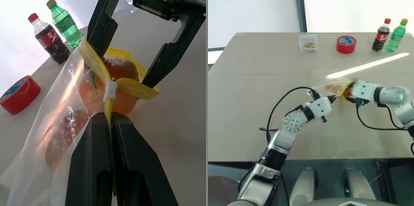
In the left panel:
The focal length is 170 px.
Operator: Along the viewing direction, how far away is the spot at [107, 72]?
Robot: About 123 mm.
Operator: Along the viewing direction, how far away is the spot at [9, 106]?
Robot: About 479 mm.
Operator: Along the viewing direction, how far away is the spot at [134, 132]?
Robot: About 74 mm.
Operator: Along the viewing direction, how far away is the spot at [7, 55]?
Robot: About 740 mm.
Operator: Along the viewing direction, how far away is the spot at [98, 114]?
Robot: About 90 mm.
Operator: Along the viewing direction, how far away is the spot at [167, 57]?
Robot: About 135 mm.
